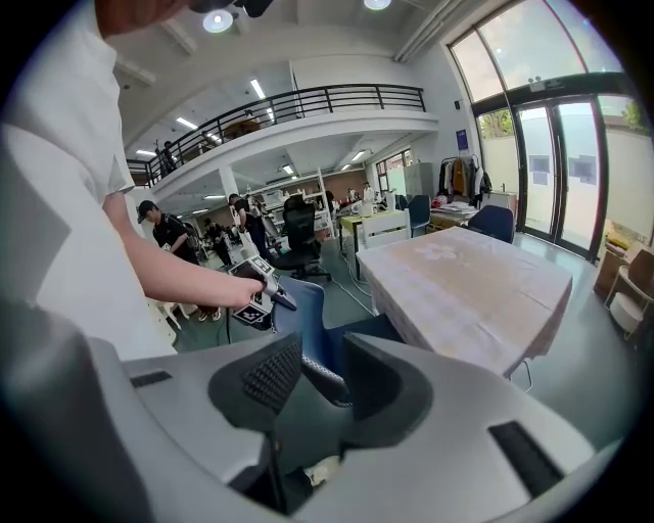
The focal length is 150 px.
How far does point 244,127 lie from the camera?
9.563ft

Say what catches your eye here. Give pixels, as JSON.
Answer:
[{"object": "chair", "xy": [306, 317]}]

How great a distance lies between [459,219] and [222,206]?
7.088 m

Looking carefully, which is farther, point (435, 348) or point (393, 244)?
point (393, 244)

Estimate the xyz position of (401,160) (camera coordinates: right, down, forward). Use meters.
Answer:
(2.840, -3.715, 4.930)

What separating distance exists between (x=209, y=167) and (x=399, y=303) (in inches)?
171.65

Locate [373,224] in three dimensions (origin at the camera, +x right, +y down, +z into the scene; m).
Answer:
(0.327, -0.240, 1.021)

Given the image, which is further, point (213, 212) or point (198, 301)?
point (213, 212)

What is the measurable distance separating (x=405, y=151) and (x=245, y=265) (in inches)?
254.19

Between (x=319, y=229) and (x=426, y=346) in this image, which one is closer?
(x=426, y=346)

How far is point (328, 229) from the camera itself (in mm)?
3864

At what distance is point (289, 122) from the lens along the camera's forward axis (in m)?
2.533

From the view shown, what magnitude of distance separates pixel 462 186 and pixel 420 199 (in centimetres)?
153.7

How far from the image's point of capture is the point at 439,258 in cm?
52.5

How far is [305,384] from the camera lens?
856mm

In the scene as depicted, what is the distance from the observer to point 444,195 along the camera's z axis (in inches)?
110.96

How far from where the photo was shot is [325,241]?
3785 mm

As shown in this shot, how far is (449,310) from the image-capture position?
31.3cm
